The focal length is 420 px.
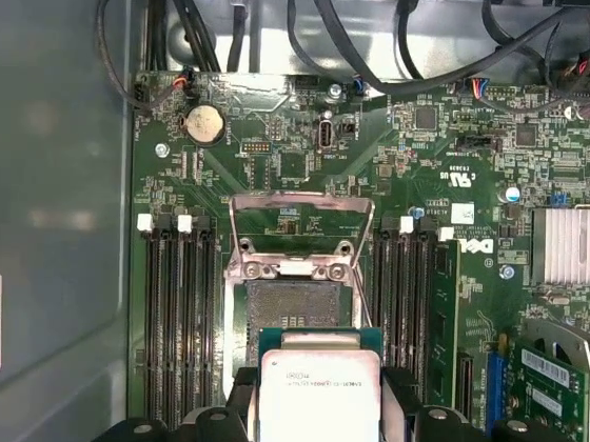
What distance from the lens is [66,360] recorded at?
172 mm

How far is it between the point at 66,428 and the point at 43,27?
0.160 m

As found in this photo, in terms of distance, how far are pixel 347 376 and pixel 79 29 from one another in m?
0.177

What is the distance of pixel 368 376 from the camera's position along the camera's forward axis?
0.149m

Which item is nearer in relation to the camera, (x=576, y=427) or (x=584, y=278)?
(x=576, y=427)

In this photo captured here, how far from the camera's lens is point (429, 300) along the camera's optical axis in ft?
0.767

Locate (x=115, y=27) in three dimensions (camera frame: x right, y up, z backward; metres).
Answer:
(-0.091, 0.098, -0.210)

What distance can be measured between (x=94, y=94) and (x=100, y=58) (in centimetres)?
1.9

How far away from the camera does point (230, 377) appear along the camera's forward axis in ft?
0.764

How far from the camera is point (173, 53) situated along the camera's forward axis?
9.85 inches

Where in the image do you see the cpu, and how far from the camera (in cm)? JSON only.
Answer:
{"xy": [320, 397], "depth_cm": 14.9}

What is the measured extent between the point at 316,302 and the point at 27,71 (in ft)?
0.549

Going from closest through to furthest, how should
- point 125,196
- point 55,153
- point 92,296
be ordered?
point 55,153 → point 92,296 → point 125,196

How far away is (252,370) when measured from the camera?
15.0 centimetres

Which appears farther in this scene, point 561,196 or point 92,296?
point 561,196

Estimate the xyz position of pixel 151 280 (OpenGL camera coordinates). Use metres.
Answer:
(-0.079, -0.033, -0.230)

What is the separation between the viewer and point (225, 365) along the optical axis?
23.2 cm

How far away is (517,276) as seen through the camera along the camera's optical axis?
240 millimetres
